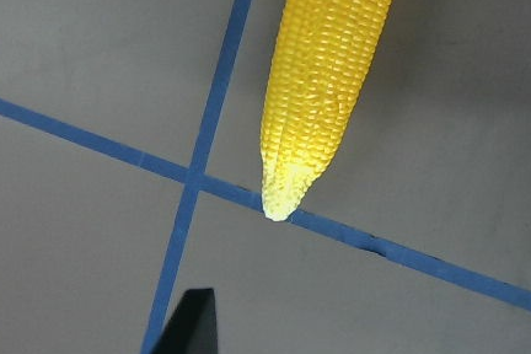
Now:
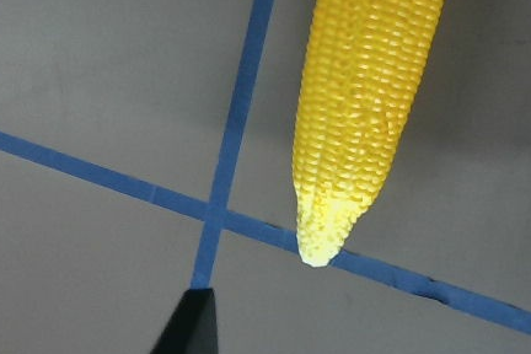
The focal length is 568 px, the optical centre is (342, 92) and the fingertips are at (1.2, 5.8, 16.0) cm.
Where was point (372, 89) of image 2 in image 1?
[326, 75]
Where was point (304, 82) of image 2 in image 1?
[272, 68]
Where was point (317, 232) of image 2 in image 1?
[278, 192]
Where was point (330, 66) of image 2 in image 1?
[293, 56]
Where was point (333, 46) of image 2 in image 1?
[296, 39]
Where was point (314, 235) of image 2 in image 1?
[275, 194]
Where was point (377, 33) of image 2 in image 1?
[332, 31]
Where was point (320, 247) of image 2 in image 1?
[280, 204]
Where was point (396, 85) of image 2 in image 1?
[346, 73]
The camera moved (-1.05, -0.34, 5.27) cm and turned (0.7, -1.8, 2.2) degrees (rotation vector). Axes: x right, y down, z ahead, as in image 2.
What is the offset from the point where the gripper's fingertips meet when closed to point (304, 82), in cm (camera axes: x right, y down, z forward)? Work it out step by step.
In image 1: (272, 68)
Lens distortion: small, but the parallax is too slight for a reliable depth
Depth: about 23.3 cm
Right of the camera = (x - centre x) * depth / focal length = (304 - 342) * 23.3 / 568 = -1.6 cm
Down from the camera = (y - centre y) * depth / focal length = (82 - 92) * 23.3 / 568 = -0.4 cm
Offset = (right, down, depth) - fingertips = (-1.6, -0.4, 23.3) - (1.2, 5.8, 16.0) = (-2.8, -6.2, 7.3) cm
Is that point where the fingertips would close? no
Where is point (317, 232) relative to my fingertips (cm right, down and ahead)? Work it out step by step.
In image 1: (278, 192)
Lens distortion: small
Without the rotation = (278, 192) rotated by (-0.7, 1.8, -2.2) degrees = (300, 201)
Parallax in y = 201 - 232 = -31 px
Pixels from centre = 201 - 92 = 109 px
Depth = (focal length * move down - pixels from centre * move ahead) / parallax = (568 * (-0.34) - 109 * 5.27) / (-31) = (-193.12 - 574.43) / (-31) = -767.55 / (-31) = 24.8 cm
Right of the camera = (x - centre x) * depth / focal length = (317 - 342) * 24.8 / 568 = -1.1 cm
Down from the camera = (y - centre y) * depth / focal length = (232 - 92) * 24.8 / 568 = 6.1 cm
Offset = (right, down, depth) - fingertips = (-1.1, 6.1, 24.8) - (1.2, 5.8, 16.0) = (-2.3, 0.3, 8.8) cm
Is that point where the fingertips would close? no
